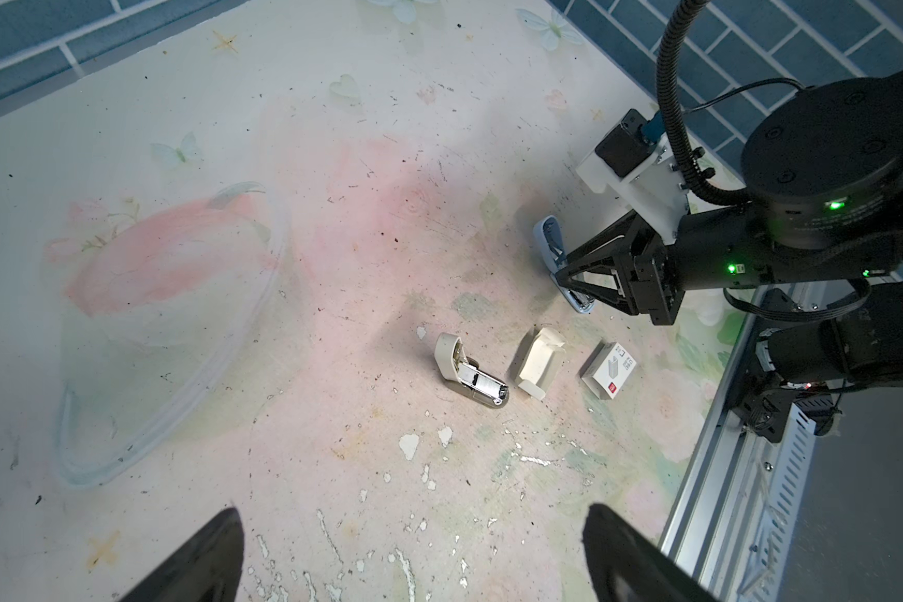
(1) am i left of the box seen at column 612, row 365
Write 1 for yes and 0 for no.
Solution: 1
(2) how much further forward from the fingertips to the box seen at column 612, row 365
No need to be exact. Answer in a sentence.
Solution: That'd be 0.25 m.
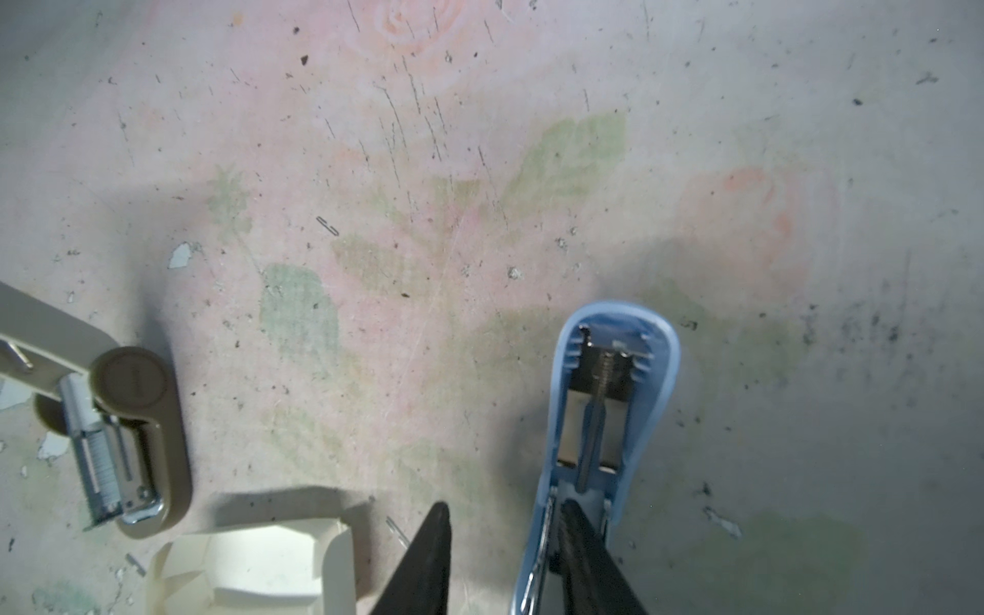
(3) am i left of the beige stapler
Write 1 for yes and 0 for no.
Solution: 0
(4) how much further forward from the fingertips to the beige stapler
No need to be exact. Answer in a sentence.
Solution: That'd be 0.04 m.
